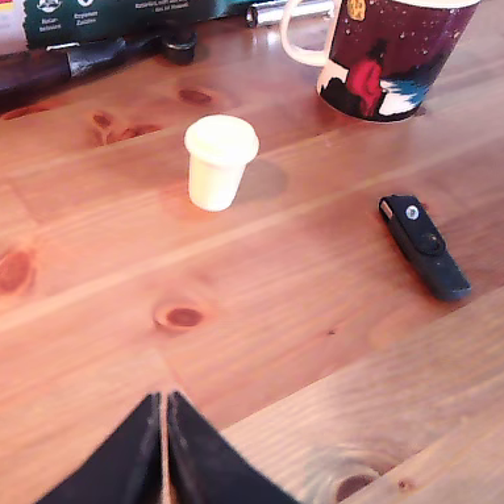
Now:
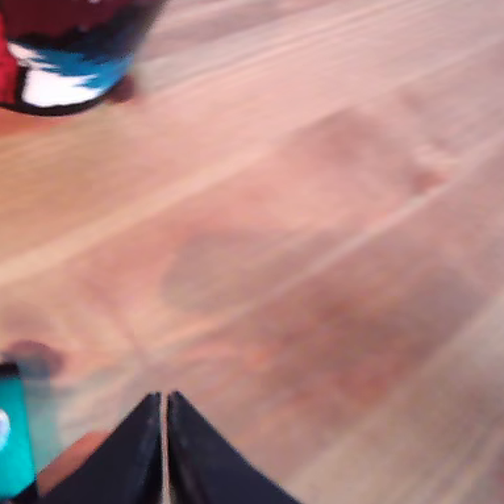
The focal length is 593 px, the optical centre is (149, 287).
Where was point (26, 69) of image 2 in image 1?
[386, 93]
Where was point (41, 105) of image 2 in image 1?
[386, 114]
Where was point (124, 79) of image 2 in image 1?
[422, 104]
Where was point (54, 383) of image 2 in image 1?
[424, 212]
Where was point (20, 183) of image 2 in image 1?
[383, 145]
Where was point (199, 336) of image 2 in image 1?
[492, 199]
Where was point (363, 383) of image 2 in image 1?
out of view
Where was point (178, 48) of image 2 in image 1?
[443, 93]
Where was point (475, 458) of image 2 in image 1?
out of view
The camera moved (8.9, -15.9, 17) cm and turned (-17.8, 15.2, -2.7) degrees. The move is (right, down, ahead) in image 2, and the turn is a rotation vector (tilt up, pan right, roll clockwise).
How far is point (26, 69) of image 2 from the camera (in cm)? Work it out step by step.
Match in image 1: (386, 93)
Lens distortion: small
Without the rotation = (386, 93) rotated by (17.8, -15.2, 2.7) degrees = (253, -108)
Disparity in x = 253 − 26 = 227 px
Pixels from centre = 253 − 149 = 104 px
Depth = (focal length × move right − pixels from centre × move ahead) / disparity = (593 × 8.9 − 104 × 17) / 227 = (5277.7 − 1768) / 227 = 3509.7 / 227 = 15.5 cm
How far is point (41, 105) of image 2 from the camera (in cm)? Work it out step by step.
Match in image 1: (386, 114)
Lens distortion: small
Without the rotation = (386, 114) rotated by (17.8, -15.2, 2.7) degrees = (250, -82)
Disparity in x = 250 − 41 = 209 px
Pixels from centre = 250 − 149 = 101 px
Depth = (focal length × move right − pixels from centre × move ahead) / disparity = (593 × 8.9 − 101 × 17) / 209 = (5277.7 − 1717) / 209 = 3560.7 / 209 = 17.0 cm
